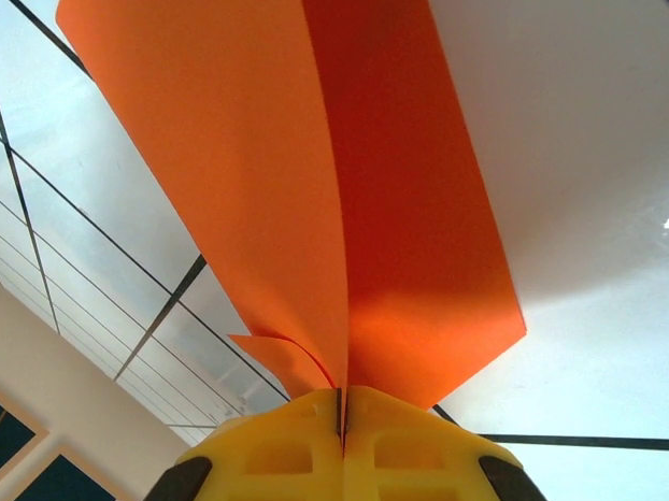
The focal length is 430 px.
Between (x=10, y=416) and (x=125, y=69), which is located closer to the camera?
(x=125, y=69)

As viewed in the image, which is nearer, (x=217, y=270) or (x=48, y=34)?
(x=48, y=34)

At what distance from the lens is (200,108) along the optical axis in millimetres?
96

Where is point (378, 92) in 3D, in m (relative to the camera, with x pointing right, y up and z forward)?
(0.007, 0.026, 0.069)

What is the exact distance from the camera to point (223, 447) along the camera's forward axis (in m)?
0.07

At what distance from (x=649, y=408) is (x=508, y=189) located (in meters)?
0.06

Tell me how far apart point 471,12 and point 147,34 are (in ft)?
0.22

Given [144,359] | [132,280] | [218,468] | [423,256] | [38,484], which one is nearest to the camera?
[218,468]

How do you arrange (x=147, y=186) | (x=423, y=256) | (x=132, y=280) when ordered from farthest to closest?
(x=132, y=280) → (x=147, y=186) → (x=423, y=256)

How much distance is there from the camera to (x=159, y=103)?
0.10 m

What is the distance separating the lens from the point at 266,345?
16.2 centimetres

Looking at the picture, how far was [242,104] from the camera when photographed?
0.288 feet

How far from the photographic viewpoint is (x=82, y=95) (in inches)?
4.84

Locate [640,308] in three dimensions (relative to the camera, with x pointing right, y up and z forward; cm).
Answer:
(5.1, -1.0, 7.1)

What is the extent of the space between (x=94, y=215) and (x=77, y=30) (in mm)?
102

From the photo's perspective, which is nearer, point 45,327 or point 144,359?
point 144,359

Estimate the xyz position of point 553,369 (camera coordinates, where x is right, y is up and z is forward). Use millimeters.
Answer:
(48, -26, 92)

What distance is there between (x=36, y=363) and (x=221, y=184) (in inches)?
26.14

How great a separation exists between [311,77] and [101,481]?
0.72m

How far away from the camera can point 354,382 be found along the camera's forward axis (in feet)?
0.44

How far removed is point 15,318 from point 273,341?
636 millimetres

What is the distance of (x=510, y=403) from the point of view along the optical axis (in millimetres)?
110

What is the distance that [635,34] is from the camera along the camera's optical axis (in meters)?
0.05
